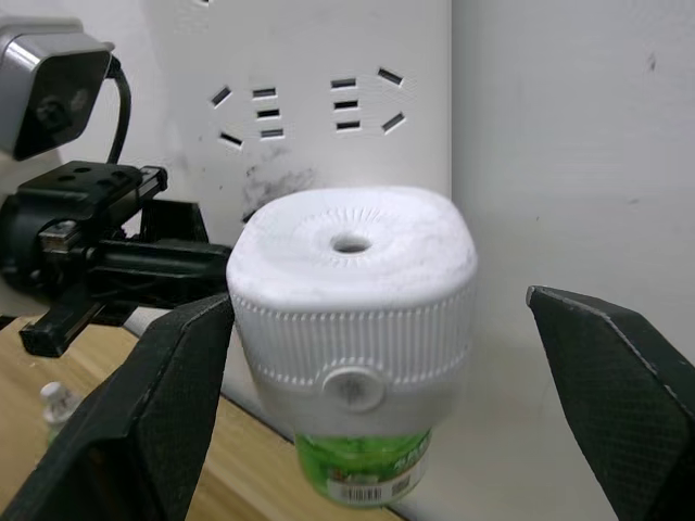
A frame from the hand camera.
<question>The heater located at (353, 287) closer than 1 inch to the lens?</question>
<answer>Nope.</answer>
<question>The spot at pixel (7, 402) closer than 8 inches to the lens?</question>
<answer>Nope.</answer>
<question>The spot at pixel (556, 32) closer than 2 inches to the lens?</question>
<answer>Nope.</answer>
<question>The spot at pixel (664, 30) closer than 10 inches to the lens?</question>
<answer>Yep.</answer>
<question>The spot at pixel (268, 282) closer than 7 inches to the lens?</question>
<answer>Yep.</answer>
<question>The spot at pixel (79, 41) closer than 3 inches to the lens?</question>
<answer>Nope.</answer>
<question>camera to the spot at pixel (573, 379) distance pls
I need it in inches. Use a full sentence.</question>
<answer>The depth of the spot at pixel (573, 379) is 3 inches.</answer>
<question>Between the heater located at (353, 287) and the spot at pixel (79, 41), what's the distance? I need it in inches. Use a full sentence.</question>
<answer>The segment joining the heater located at (353, 287) and the spot at pixel (79, 41) has a length of 5 inches.</answer>
